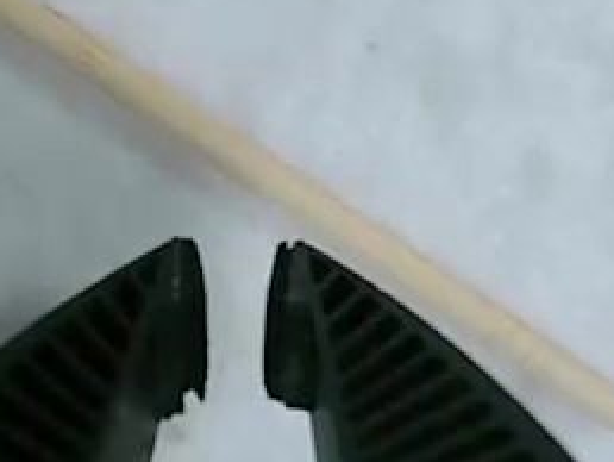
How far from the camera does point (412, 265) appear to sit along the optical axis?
0.164 m

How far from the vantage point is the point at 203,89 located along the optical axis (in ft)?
0.512

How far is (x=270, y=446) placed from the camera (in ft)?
0.530

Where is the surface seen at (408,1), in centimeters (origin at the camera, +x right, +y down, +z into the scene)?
(1.6, -3.6, 16.4)

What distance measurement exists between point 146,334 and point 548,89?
0.286ft

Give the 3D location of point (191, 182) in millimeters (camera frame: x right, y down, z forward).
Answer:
(-17, -7, 156)

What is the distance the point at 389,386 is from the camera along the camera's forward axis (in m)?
0.107

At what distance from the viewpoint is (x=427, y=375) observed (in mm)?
109

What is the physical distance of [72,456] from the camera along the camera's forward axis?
0.098m

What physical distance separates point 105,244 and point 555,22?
79 mm

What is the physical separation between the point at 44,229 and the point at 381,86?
5.5cm

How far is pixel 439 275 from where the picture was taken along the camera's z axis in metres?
0.166

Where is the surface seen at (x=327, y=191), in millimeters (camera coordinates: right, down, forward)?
(3, -6, 162)

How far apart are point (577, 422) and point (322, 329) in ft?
0.249

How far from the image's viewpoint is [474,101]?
0.168m

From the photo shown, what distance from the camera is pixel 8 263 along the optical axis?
15.0 cm
